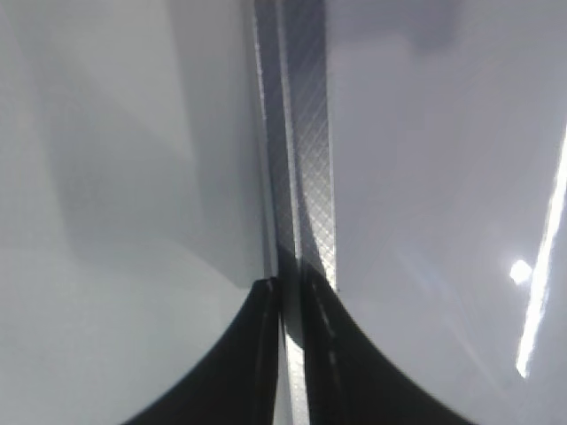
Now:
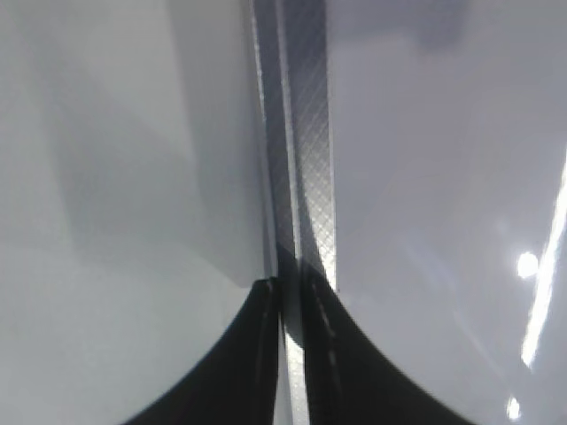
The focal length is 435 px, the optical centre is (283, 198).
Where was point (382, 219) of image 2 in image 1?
[377, 228]
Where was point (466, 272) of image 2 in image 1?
[460, 281]
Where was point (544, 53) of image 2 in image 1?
[536, 66]
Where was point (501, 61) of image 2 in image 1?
[494, 74]
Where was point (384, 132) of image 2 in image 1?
[379, 142]
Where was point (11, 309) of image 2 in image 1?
[5, 318]
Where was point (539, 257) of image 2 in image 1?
[531, 266]
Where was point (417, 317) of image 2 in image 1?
[412, 326]
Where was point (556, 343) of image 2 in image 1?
[550, 352]
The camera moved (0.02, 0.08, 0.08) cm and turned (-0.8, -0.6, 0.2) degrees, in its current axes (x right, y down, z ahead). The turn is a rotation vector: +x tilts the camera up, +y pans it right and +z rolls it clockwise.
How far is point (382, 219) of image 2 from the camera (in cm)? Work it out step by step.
Match in image 1: (377, 228)
Lens distortion: small
Corrected for the turn = (377, 228) rotated by (0.8, 0.6, -0.2) degrees = (382, 222)
Disparity in y = 222 - 219 = 3 px, too small to triangulate
Depth ≈ 11.9 cm
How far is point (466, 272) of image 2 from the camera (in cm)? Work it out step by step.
Match in image 1: (460, 281)
Lens distortion: small
Corrected for the turn = (460, 281) rotated by (0.8, 0.6, -0.2) degrees = (465, 274)
Disparity in y = 274 - 272 = 2 px, too small to triangulate
Depth ≈ 13.0 cm
